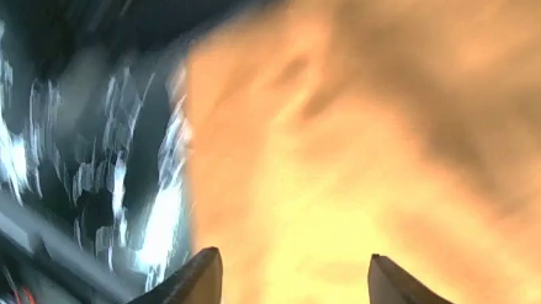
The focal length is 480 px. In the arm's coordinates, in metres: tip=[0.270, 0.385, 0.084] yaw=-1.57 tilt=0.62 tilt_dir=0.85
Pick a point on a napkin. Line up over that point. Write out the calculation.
Napkin: pixel (414, 111)
Spot straight below the gripper: (373, 176)
Error right in the picture ≈ 0.015 m
Error up in the picture ≈ 0.032 m
Picture right, in the arm's axes = (cos(yaw), sin(yaw)) = (cos(-1.57), sin(-1.57)) = (0.001, -1.000)
Picture up, in the arm's axes = (-sin(yaw), cos(yaw)) = (1.000, 0.001)
Move = error right × picture right + error up × picture up = 0.015 × (0.001, -1.000) + 0.032 × (1.000, 0.001) = (0.032, -0.015) m
Goal = tip + move = (0.270, 0.385) + (0.032, -0.015) = (0.302, 0.370) m
Distance to move = √(0.032² + (-0.015)²) = 0.035 m
Lined up to begin with (within 0.02 m)? 0.035 ≥ 0.02, so no
